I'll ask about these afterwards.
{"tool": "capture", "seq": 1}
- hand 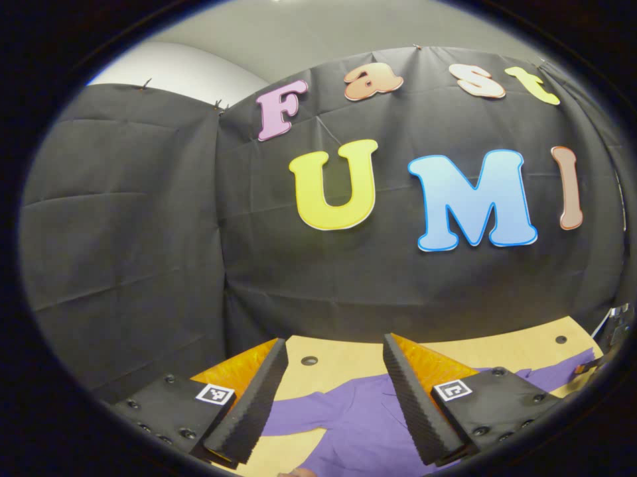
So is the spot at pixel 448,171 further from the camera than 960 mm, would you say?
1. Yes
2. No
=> 2
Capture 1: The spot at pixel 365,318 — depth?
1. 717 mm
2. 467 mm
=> 1
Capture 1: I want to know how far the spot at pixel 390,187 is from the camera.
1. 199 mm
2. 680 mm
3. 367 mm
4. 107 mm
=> 2
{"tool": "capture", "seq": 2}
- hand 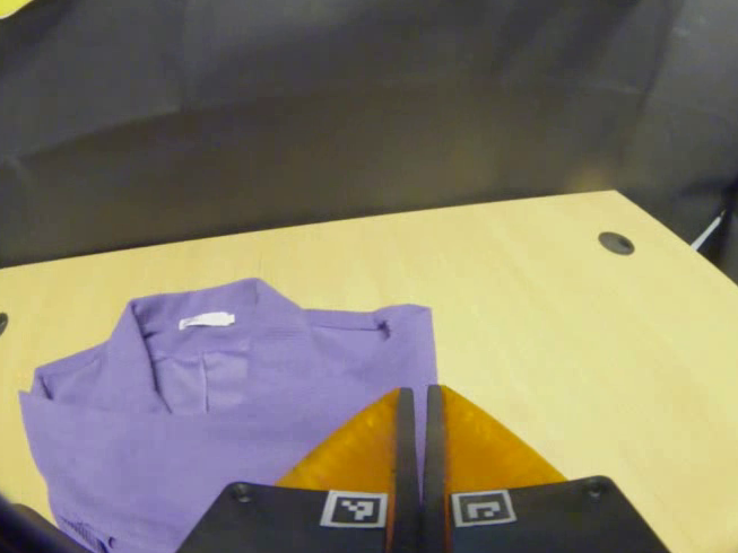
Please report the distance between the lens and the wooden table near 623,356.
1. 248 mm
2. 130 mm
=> 1
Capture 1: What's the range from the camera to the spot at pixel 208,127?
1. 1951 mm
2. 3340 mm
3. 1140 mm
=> 3
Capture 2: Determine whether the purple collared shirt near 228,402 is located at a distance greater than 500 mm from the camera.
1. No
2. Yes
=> 1
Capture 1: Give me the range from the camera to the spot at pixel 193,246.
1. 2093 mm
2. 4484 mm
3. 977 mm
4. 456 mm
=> 3
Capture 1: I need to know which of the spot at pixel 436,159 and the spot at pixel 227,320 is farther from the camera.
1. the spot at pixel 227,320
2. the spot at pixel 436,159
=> 1
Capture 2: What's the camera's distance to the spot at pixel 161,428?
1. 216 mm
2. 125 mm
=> 1
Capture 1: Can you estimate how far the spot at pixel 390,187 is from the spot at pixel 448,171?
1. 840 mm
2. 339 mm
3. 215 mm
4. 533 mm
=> 3
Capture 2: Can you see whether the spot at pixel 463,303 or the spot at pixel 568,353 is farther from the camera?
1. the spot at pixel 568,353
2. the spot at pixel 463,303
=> 2
